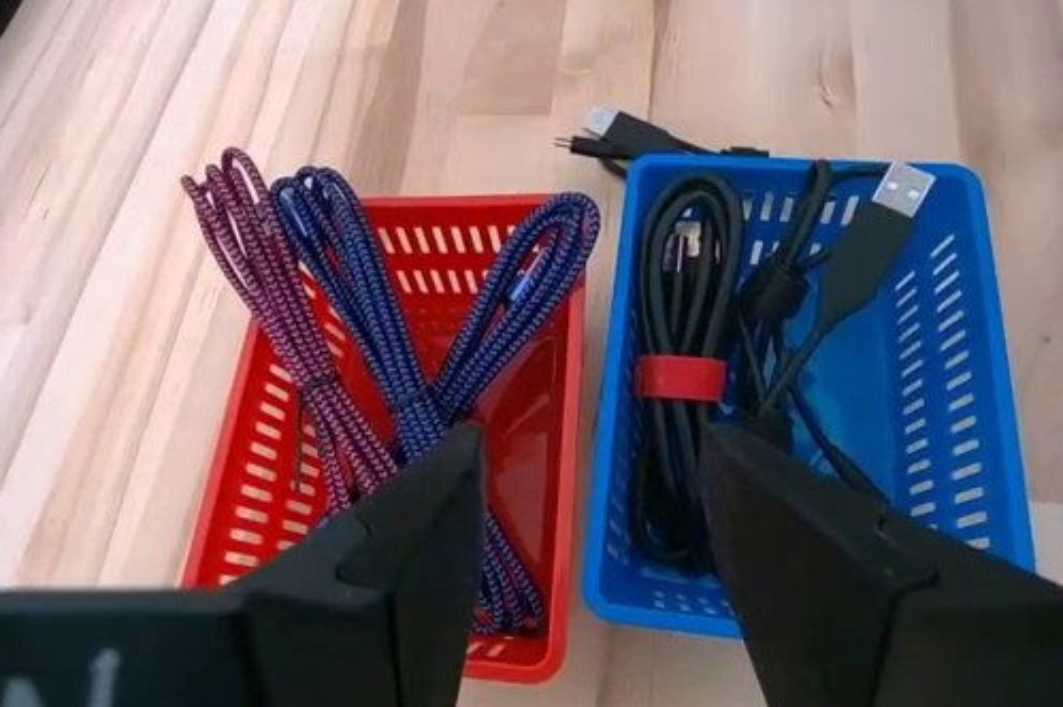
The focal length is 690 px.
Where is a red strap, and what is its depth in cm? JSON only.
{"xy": [684, 377], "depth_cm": 21.5}
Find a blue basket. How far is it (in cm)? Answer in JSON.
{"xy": [906, 373], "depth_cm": 24.4}
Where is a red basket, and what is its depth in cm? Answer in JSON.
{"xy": [442, 235], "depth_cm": 25.5}
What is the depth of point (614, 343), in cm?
21.4
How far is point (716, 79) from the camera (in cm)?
32.5
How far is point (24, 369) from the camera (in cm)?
30.8
